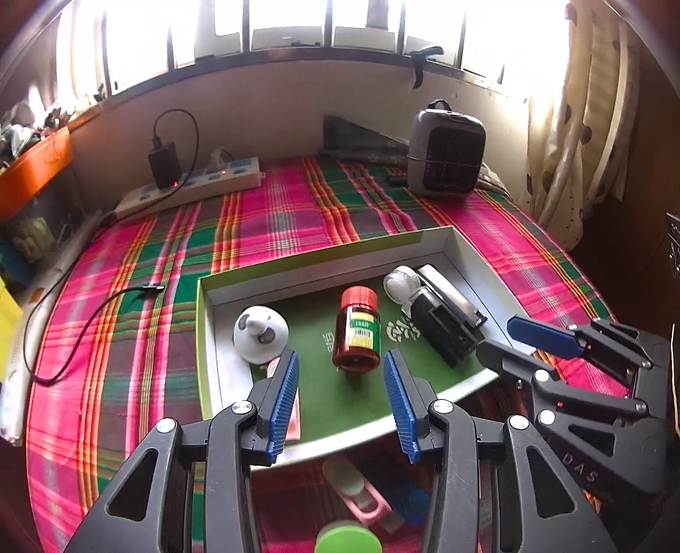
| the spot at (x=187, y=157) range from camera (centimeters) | 37.6 |
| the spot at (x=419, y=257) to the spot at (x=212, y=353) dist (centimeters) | 20.8 |
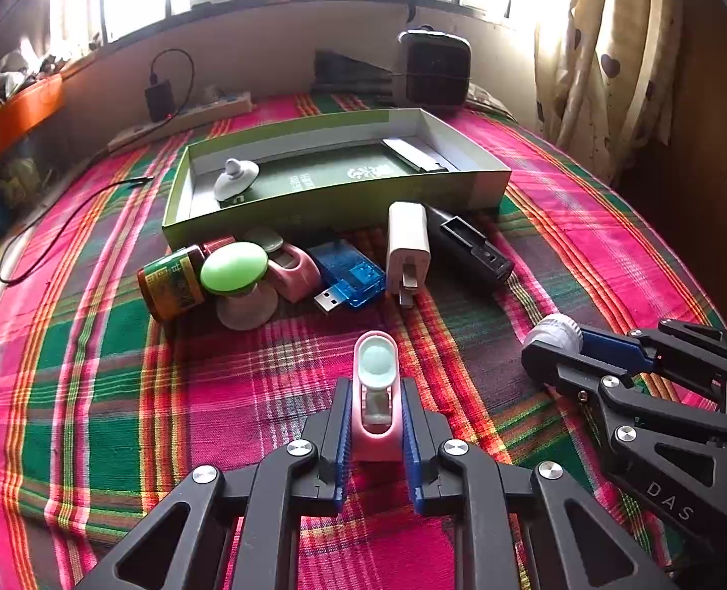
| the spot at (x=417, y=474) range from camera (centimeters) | 7.0 |
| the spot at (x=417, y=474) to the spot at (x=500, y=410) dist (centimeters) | 7.0 |
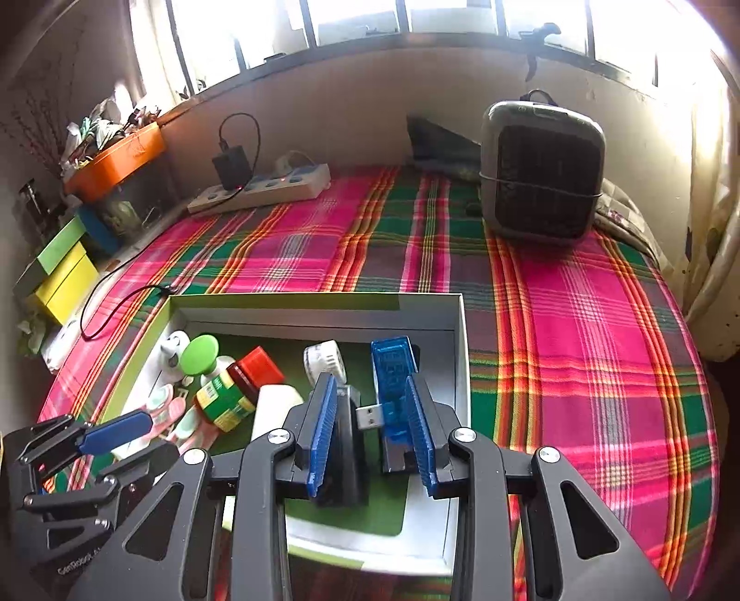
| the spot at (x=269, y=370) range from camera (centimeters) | 16.0 |
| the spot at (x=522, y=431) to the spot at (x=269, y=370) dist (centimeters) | 15.2 |
